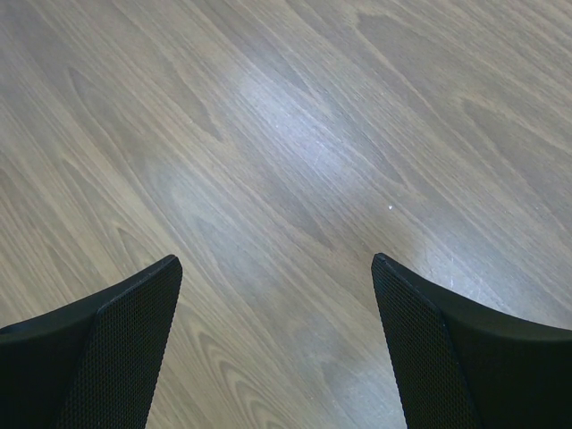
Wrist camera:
> Checking: how far is point x=29, y=310 from my camera right now?
About 13.9 inches.
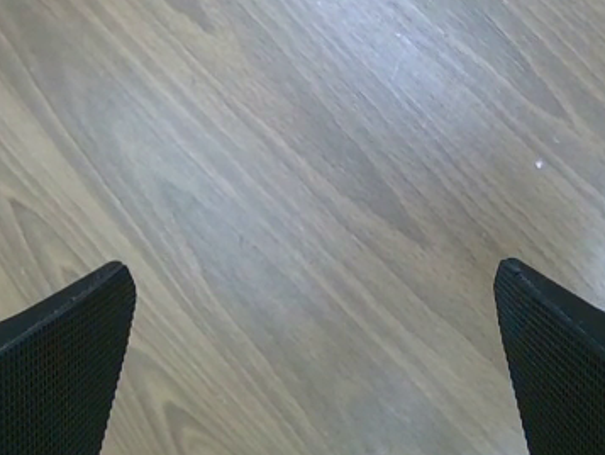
> Checking: how far is point x=592, y=44 from my camera right now?
About 9.6 inches.
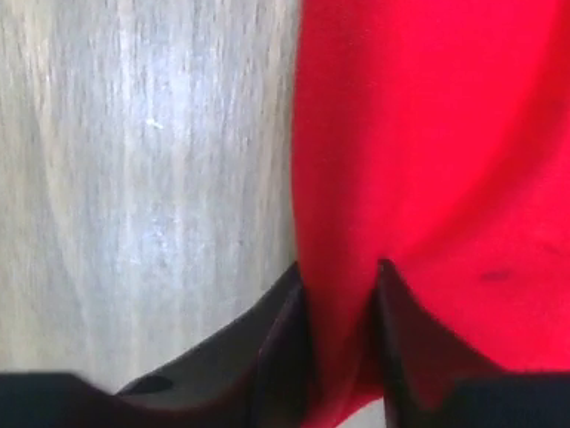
> Checking: how far is point x=541, y=261 from my camera right now?
About 5.6 inches.
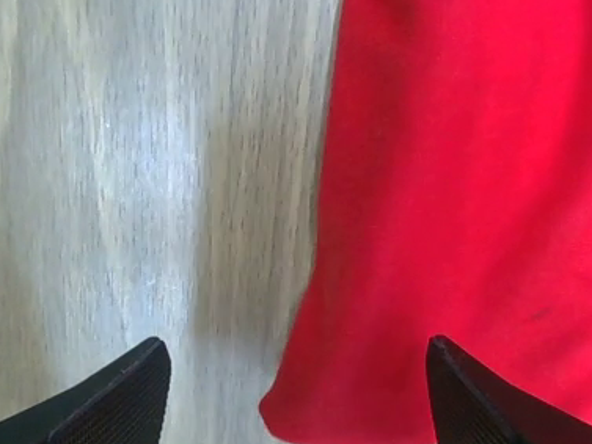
> Checking: how far is point x=445, y=363 from my camera right now?
About 4.9 inches.
